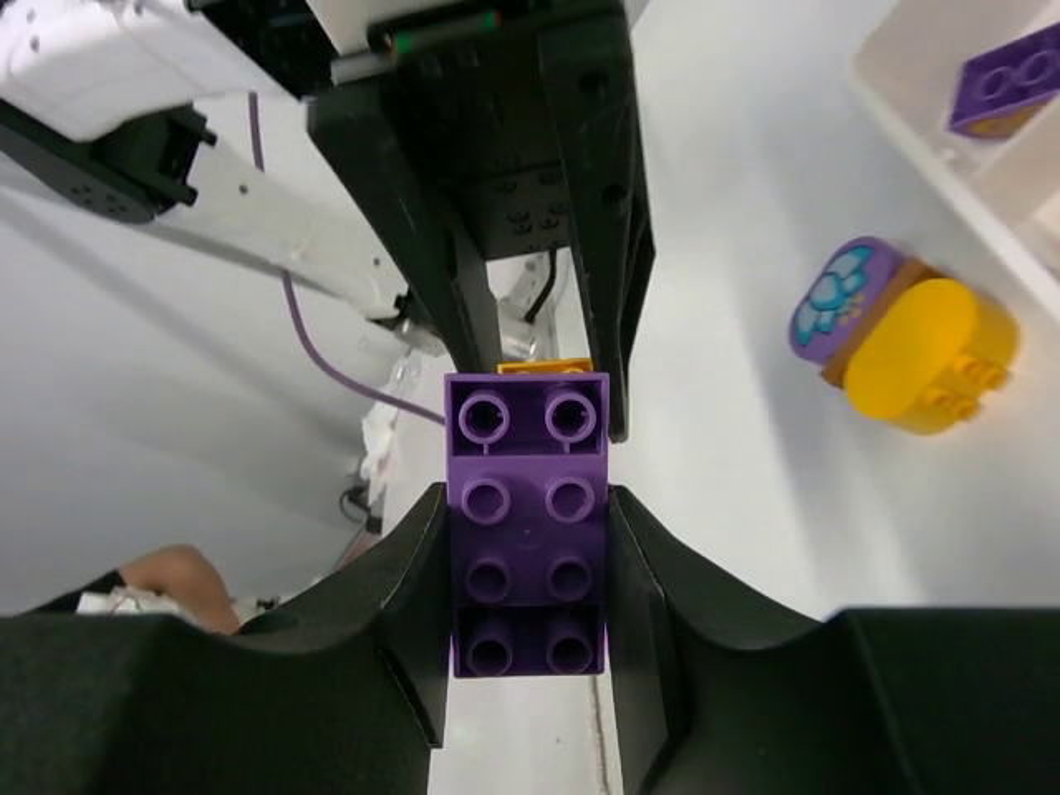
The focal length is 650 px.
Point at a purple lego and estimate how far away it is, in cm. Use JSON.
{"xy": [527, 434], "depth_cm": 13.2}
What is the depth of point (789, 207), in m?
0.39
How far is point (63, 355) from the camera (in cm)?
115.7
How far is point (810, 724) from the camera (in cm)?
4.5
